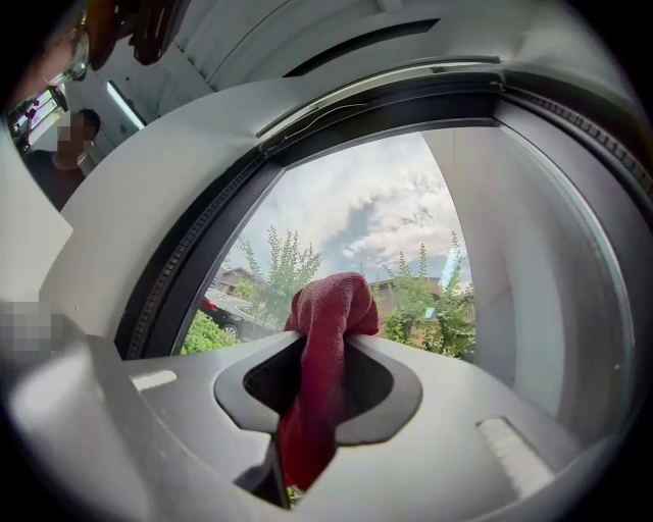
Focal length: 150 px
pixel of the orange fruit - Can't see any orange fruit
lens-to-surface at <268, 169> distance - 46 cm
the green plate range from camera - No green plate in this image
the surface at <423, 368> camera distance - 5 cm
